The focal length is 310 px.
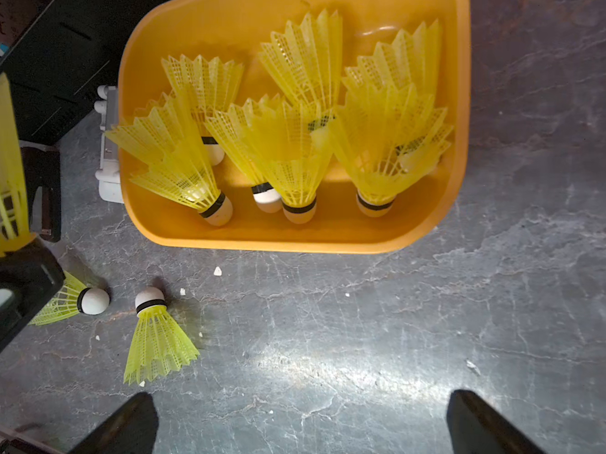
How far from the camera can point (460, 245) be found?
0.709 ft

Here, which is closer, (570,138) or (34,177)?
(570,138)

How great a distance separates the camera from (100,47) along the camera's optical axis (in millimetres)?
286

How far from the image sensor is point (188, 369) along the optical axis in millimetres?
308

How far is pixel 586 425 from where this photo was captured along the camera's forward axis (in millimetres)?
191

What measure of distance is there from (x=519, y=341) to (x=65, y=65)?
17.00 inches

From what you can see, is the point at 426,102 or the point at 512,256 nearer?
the point at 426,102

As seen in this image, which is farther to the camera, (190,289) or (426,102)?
(190,289)

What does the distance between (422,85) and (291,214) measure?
117mm

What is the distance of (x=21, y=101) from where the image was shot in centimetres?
30.7

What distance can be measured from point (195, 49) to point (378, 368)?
28.1cm

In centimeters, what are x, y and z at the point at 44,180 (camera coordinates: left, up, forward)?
(30.7, 5.1, 36.4)

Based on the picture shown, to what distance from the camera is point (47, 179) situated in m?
0.366

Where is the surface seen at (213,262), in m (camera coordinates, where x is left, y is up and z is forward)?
(0.086, -0.032, 0.295)

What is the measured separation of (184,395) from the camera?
0.311 meters

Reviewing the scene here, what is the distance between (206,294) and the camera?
0.299 m

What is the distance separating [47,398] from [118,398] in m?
0.138
